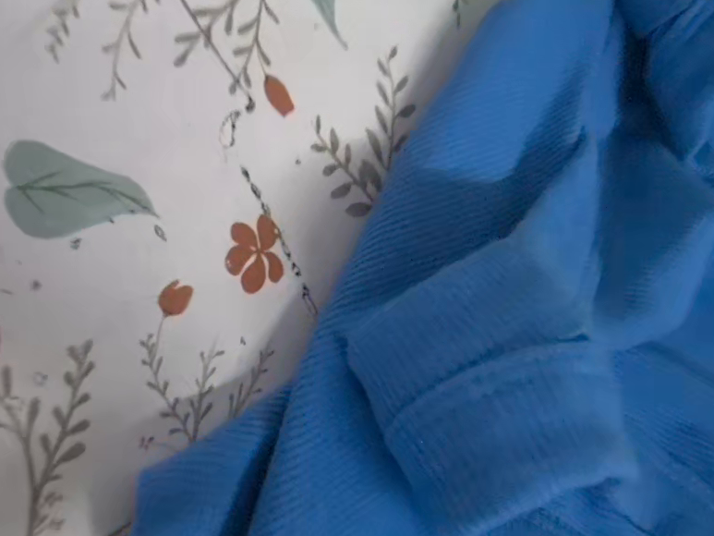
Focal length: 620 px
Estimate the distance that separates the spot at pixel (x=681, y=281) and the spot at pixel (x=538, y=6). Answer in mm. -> 83 mm.
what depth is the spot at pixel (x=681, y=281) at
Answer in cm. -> 21.1 cm.
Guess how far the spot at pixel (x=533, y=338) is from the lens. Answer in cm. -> 15.2 cm.
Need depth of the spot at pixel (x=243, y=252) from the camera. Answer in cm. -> 14.7 cm.
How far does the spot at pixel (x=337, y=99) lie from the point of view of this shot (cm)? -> 17.1 cm.
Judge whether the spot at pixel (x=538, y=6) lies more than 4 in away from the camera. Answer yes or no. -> Yes.
